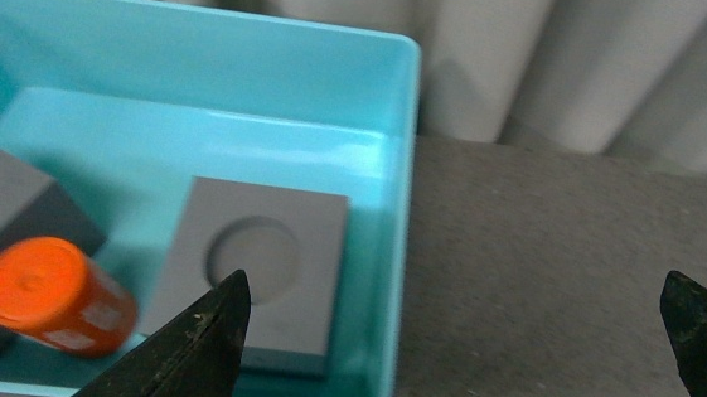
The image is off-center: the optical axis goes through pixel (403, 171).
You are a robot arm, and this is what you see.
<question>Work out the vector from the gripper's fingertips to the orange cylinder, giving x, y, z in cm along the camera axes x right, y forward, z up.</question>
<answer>(-17.4, 14.0, -4.0)</answer>
